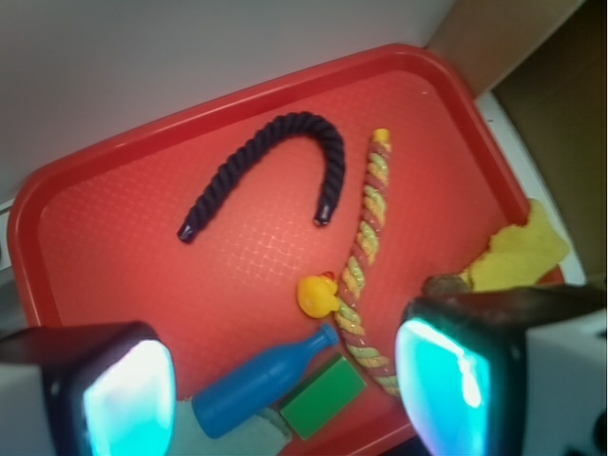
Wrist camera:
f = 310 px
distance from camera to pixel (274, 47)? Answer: 23.4 centimeters.
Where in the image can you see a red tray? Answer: (85, 172)
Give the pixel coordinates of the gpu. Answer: I'd need a view that shows the gpu, and this one doesn't.
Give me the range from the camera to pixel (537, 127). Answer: 28.1 centimeters or so.
